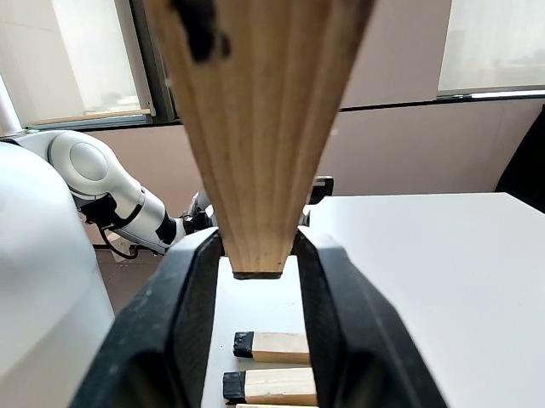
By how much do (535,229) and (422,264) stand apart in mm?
300

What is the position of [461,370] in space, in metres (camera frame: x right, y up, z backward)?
(0.234, -0.183, -0.310)

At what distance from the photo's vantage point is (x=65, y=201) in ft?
0.724

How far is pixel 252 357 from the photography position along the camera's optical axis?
351 millimetres

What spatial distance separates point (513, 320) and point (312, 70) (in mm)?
494

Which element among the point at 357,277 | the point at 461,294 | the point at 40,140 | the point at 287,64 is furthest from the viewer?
the point at 461,294

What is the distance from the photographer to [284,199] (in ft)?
0.236

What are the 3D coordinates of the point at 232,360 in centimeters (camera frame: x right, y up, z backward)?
(-4.8, -19.5, -35.5)

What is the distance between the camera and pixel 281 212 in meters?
0.077

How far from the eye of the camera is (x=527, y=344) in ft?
1.069

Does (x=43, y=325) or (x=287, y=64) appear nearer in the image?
(x=287, y=64)

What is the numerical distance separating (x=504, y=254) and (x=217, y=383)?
55.7 centimetres

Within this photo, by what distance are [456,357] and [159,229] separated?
0.439m

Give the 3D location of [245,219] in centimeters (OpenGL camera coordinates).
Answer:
(-0.7, 0.0, -8.0)

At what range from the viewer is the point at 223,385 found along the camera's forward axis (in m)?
0.309

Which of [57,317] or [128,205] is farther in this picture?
[128,205]

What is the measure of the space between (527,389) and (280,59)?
432mm

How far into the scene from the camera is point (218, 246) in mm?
96

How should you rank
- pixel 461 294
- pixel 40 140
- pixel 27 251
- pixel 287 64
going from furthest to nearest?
pixel 461 294
pixel 40 140
pixel 27 251
pixel 287 64

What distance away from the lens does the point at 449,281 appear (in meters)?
0.444

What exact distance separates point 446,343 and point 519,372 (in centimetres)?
7.7

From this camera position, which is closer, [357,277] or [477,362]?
[357,277]

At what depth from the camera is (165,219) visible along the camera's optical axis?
1.327 ft
